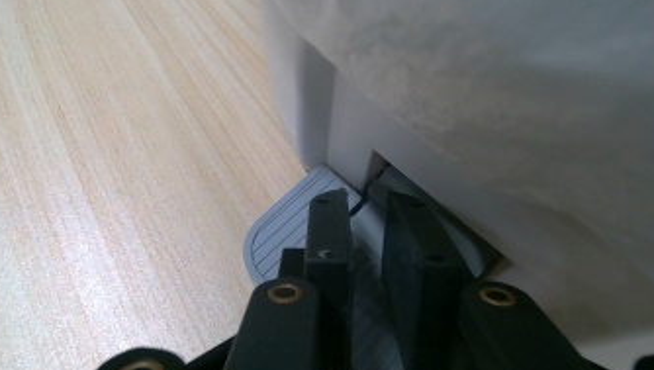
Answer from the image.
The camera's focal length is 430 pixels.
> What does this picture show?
Black gripper jaws are positioned over a grey ribbed pedal at the base of a pale object on a light wood-grain surface.
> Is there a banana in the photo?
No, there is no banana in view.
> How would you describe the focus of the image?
Slightly soft
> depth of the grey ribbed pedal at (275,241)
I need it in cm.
9.4
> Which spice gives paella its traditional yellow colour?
Saffron
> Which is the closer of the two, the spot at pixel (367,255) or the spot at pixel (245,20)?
spot at pixel (367,255)
